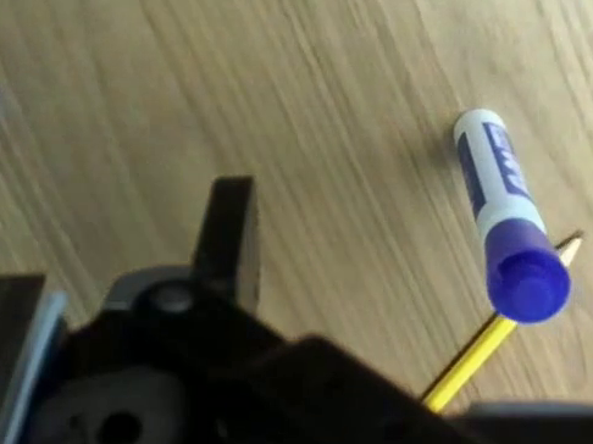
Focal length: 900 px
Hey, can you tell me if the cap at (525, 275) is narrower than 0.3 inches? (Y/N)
N
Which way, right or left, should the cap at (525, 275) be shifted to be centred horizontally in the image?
left
